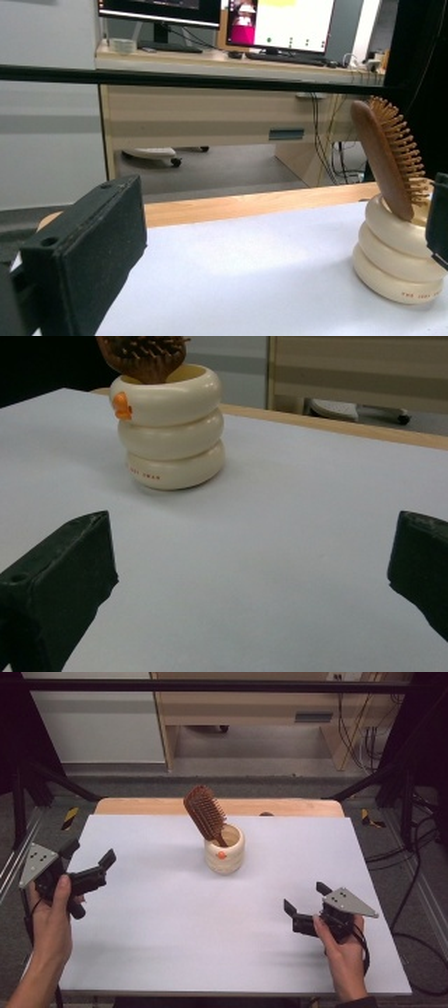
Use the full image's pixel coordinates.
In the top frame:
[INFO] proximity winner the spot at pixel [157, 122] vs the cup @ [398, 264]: cup @ [398, 264]
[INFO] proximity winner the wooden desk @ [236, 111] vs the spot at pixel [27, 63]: spot at pixel [27, 63]
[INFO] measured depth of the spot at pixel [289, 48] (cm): 175.4
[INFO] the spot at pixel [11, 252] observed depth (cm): 126.7
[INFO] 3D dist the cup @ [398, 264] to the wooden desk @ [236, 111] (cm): 127.2
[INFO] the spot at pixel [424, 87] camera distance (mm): 1300
